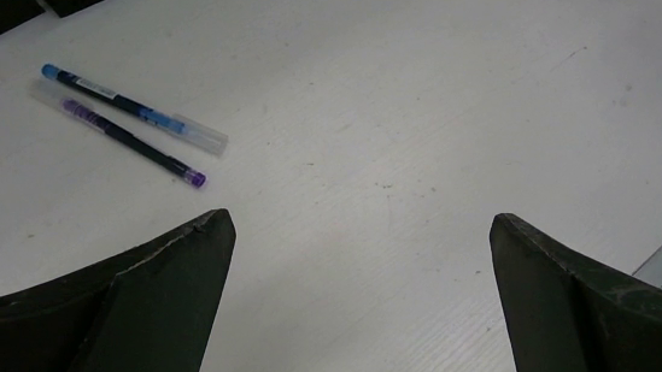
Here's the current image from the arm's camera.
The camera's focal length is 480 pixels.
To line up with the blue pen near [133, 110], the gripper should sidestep left.
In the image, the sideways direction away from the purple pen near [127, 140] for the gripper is right.
